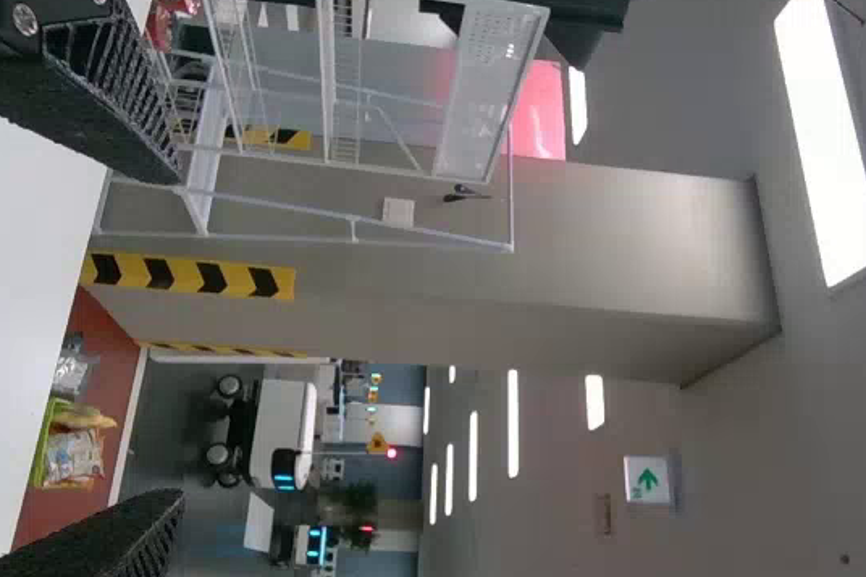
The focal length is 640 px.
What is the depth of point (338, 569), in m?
9.129
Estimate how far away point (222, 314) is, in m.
2.581
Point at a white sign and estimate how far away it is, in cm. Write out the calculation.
Pixel: (647, 475)
Endpoints: (648, 456), (648, 503)
Size in pixels = 503 − 456 = 47 px
Physical size ≈ 23.2 cm
Depth = focal length × physical size ÷ size in pixels = 640 × 23.2 ÷ 47 = 315.9 cm
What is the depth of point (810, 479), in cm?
229.2
